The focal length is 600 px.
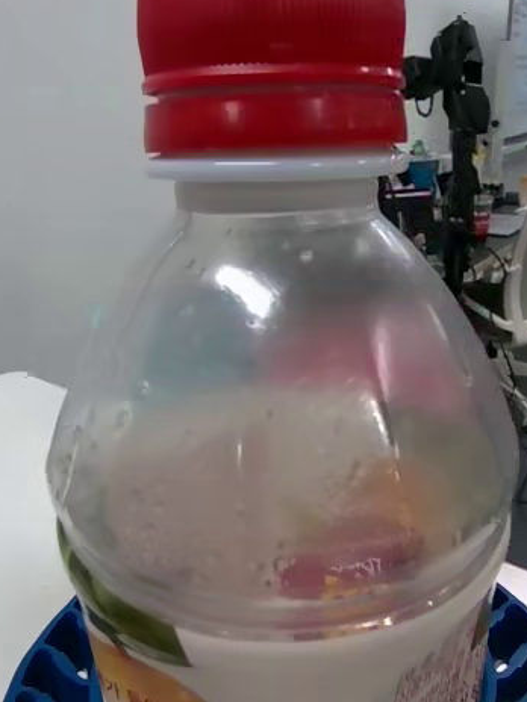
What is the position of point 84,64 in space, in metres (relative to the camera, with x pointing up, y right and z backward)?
(0.757, -0.473, -1.617)

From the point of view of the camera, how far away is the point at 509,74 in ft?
9.85

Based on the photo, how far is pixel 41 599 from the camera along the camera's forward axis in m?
0.54

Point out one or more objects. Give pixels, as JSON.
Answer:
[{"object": "bottle", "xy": [286, 498]}]

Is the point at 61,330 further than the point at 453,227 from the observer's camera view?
Yes

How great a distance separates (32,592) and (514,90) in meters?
3.38

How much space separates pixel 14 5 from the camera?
1.45m

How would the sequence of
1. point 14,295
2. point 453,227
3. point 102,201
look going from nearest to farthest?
point 453,227
point 14,295
point 102,201

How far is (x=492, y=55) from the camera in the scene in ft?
11.08

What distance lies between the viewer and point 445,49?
823mm

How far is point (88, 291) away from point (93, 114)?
0.48 m

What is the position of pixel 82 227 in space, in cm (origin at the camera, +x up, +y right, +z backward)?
(34.5, -50.7, -170.9)

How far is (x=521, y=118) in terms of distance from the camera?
3.25 m

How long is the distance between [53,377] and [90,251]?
0.38 m

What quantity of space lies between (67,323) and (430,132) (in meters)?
2.11

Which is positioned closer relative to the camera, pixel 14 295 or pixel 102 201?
pixel 14 295

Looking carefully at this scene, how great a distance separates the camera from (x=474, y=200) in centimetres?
88.2

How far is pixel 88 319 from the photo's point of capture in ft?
5.85
